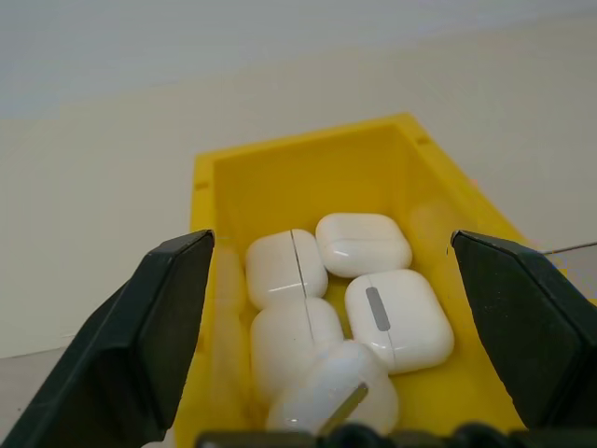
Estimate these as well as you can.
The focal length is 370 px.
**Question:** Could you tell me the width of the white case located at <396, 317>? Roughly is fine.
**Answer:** About 40 mm

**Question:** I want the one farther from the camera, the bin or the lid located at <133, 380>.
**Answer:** The bin

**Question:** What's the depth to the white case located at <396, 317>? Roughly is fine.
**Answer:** About 158 mm

